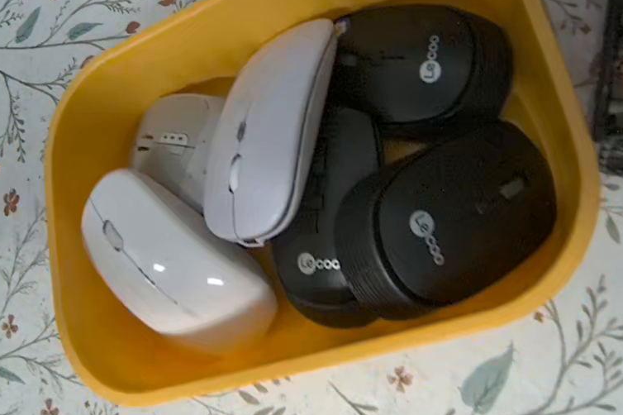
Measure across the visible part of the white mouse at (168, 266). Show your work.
True size ≈ 10.7 cm
Edge pixels: (87, 200), (256, 337)
Apparent size = √((256 − 87)² + (337 − 200)²) = 218 px
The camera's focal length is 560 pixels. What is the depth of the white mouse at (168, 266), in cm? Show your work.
Distance = focal length × true size / apparent size = 560 × 10.7 / 218 = 27.5 cm
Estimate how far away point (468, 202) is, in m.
0.219
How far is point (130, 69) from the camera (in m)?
0.300
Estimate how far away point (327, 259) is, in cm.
24.9
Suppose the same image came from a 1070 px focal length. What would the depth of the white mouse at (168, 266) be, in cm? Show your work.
Distance = focal length × true size / apparent size = 1070 × 10.7 / 218 = 52.5 cm
